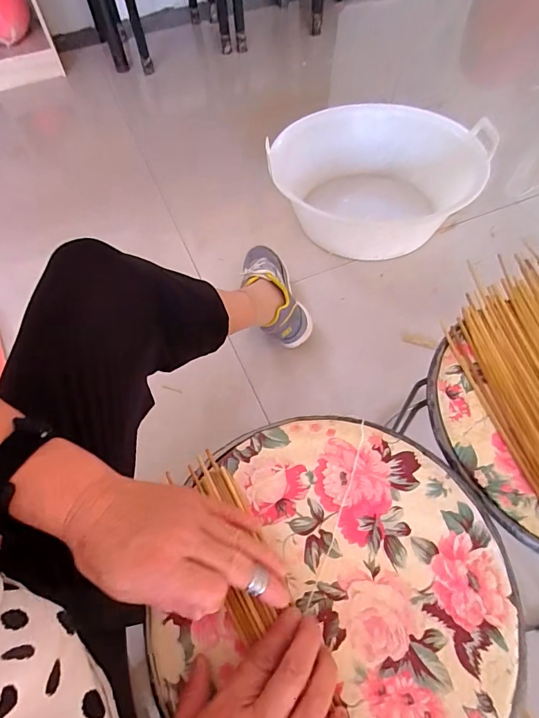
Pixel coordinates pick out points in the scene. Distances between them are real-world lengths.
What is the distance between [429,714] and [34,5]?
2226 millimetres

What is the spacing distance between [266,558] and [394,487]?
0.13 metres

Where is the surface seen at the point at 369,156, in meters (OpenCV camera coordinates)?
(0.264, -0.537, 1.093)

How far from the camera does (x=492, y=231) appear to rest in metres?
0.97

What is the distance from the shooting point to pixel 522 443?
14.76 inches

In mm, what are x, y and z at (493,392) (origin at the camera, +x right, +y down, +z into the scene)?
(219, 33, 404)

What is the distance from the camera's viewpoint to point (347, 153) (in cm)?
108.6

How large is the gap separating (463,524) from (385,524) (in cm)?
6.3

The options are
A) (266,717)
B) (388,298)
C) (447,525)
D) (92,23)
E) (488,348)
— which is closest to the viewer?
(266,717)

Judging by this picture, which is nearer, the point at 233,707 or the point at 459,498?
the point at 233,707

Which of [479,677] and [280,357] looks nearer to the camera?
[479,677]

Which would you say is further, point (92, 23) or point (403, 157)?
point (92, 23)

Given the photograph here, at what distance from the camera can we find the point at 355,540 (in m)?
0.34

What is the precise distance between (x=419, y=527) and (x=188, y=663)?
20.3 cm

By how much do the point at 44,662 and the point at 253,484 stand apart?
185 millimetres

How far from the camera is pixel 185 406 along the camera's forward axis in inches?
30.74

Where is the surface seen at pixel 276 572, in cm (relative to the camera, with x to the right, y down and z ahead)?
(0.5, 15.4, 29.8)

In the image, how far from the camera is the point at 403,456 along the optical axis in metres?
0.37

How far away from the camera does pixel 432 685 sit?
28.3 centimetres

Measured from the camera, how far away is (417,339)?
81.8cm

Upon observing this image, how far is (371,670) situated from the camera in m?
0.29

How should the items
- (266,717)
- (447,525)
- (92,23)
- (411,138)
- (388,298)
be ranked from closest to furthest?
(266,717), (447,525), (388,298), (411,138), (92,23)

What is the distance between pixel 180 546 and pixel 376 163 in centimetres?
111.0
